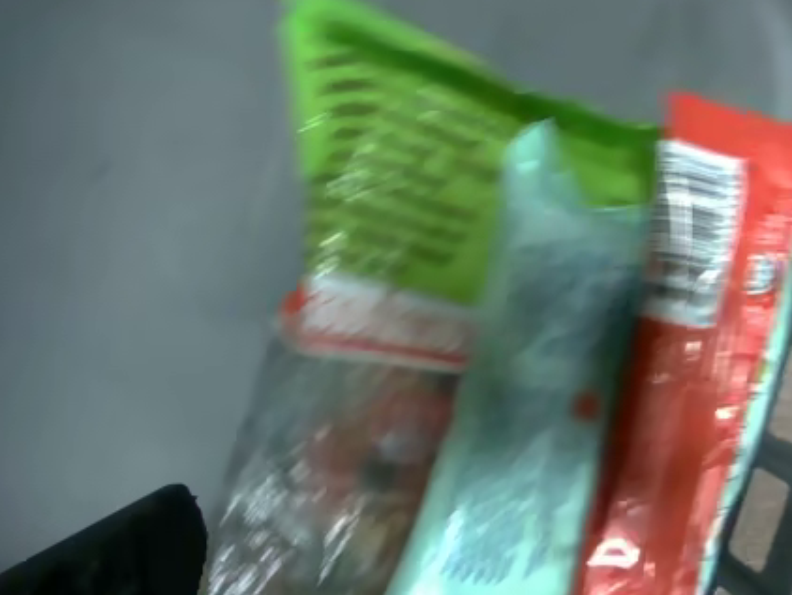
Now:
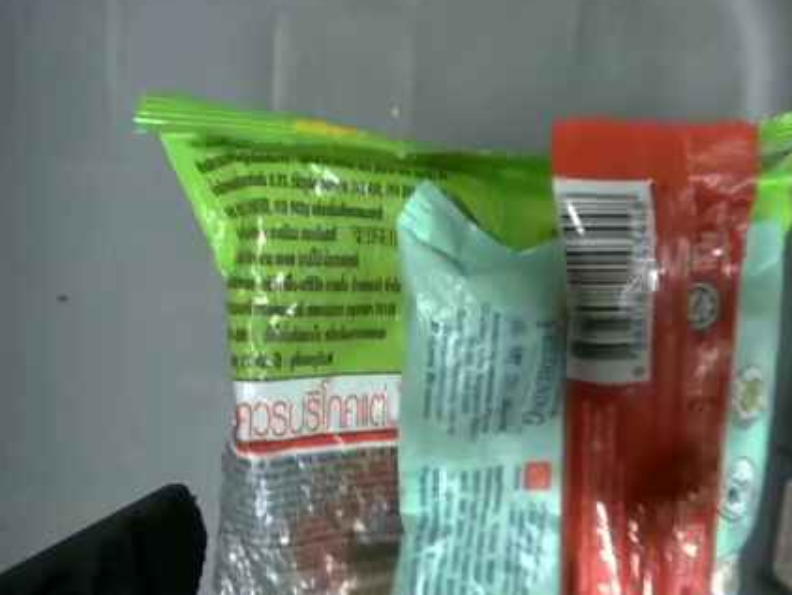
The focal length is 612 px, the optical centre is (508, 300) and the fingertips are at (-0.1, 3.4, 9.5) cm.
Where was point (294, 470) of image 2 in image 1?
[344, 373]
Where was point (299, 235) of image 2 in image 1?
[401, 147]
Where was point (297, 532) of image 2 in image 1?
[332, 436]
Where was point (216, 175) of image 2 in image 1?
[342, 71]
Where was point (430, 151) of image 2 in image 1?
[542, 96]
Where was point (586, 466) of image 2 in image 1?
[640, 397]
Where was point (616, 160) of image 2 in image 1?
[722, 137]
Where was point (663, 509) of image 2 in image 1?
[695, 448]
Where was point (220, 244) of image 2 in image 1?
[308, 140]
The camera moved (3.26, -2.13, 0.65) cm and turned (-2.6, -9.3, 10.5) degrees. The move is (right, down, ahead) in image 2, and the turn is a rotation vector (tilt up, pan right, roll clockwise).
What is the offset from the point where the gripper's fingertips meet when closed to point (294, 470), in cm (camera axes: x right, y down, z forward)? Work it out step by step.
In image 1: (344, 373)
Lens distortion: small
Without the rotation = (344, 373) rotated by (2.6, 9.3, -10.5) degrees = (460, 362)
Parallax in x = 460 - 294 = 166 px
Pixels from centre = 460 - 508 = -48 px
Depth = (focal length * move right - pixels from centre * move ahead) / parallax = (612 * 3.26 - (-48) * 0.65) / 166 = (1995.12 - (-31.2)) / 166 = 2026.32 / 166 = 12.2 cm
Right of the camera = (x - centre x) * depth / focal length = (294 - 508) * 12.2 / 612 = -4.3 cm
Down from the camera = (y - centre y) * depth / focal length = (470 - 300) * 12.2 / 612 = 3.4 cm
Offset = (right, down, depth) - fingertips = (-4.3, 3.4, 12.2) - (-0.1, 3.4, 9.5) = (-4.2, 0.0, 2.7) cm
Between the fingers? no
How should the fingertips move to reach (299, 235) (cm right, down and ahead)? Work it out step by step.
In image 1: (401, 147)
Lens distortion: small
Without the rotation = (401, 147) rotated by (2.6, 9.3, -10.5) degrees = (472, 133)
Parallax in x = 472 - 299 = 173 px
Pixels from centre = 472 - 508 = -36 px
Depth = (focal length * move right - pixels from centre * move ahead) / parallax = (612 * 3.26 - (-36) * 0.65) / 173 = (1995.12 - (-23.4)) / 173 = 2018.52 / 173 = 11.7 cm
Right of the camera = (x - centre x) * depth / focal length = (299 - 508) * 11.7 / 612 = -4.0 cm
Down from the camera = (y - centre y) * depth / focal length = (235 - 300) * 11.7 / 612 = -1.2 cm
Offset = (right, down, depth) - fingertips = (-4.0, -1.2, 11.7) - (-0.1, 3.4, 9.5) = (-3.9, -4.6, 2.2) cm
Between the fingers? no
